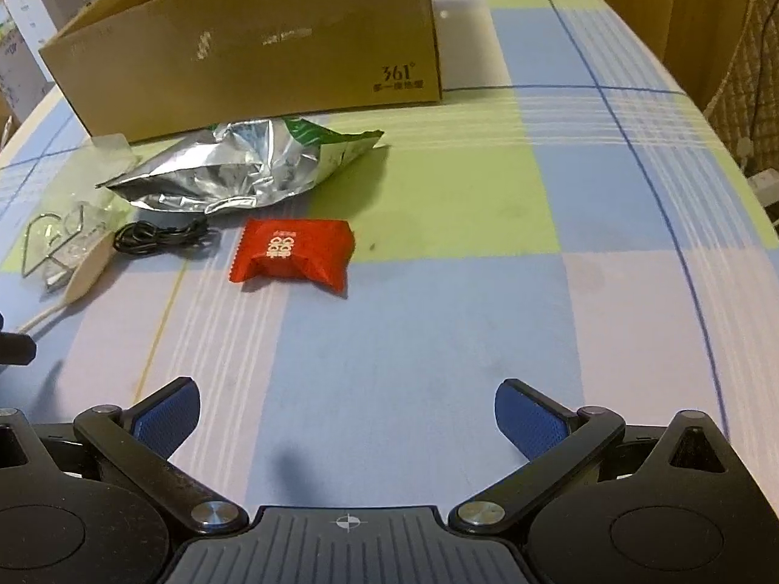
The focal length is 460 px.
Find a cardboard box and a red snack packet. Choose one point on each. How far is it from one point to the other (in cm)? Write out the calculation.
Cardboard box: pixel (312, 13), depth ~ 27.9 cm
Red snack packet: pixel (279, 249), depth ~ 24.2 cm
Gap across the image ~ 16.7 cm
Depth gap = 27.9 - 24.2 = 3.7 cm
Straight-line distance = sqrt(gap across the image**2 + depth gap**2) = sqrt(16.7**2 + 3.7**2) = 17.1 cm
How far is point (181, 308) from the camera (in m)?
0.259
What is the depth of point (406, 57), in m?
0.302
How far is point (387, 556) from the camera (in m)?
0.050
